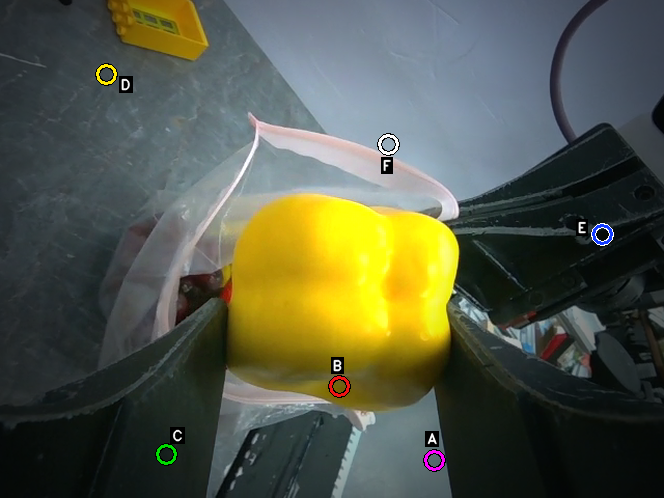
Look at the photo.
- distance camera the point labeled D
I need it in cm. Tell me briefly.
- About 45.9 cm.
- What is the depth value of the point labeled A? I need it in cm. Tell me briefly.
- About 61.9 cm from the camera.
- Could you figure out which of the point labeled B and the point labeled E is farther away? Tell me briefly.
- The point labeled E is further.
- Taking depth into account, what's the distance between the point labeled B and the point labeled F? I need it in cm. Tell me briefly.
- I get 68.6 cm.
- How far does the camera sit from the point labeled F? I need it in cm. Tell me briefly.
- Maybe 75.9 cm.
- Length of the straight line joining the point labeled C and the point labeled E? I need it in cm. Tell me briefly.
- It's about 20.7 cm.
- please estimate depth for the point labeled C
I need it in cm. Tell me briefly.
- Depth: 8.7 cm.
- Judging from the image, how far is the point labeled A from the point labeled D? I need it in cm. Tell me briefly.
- roughly 62.4 cm
